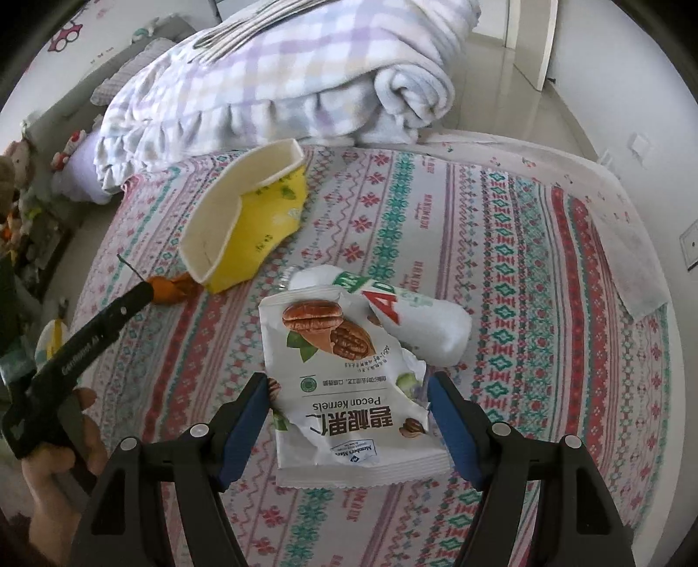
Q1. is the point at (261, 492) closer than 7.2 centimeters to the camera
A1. no

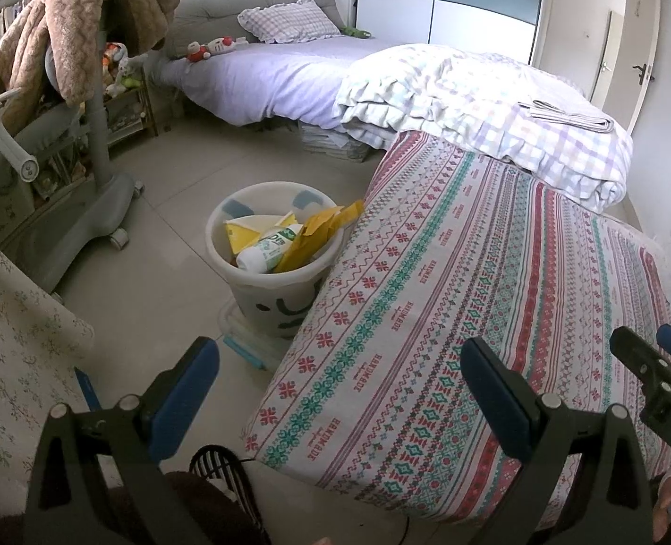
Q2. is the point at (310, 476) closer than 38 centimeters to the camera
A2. yes

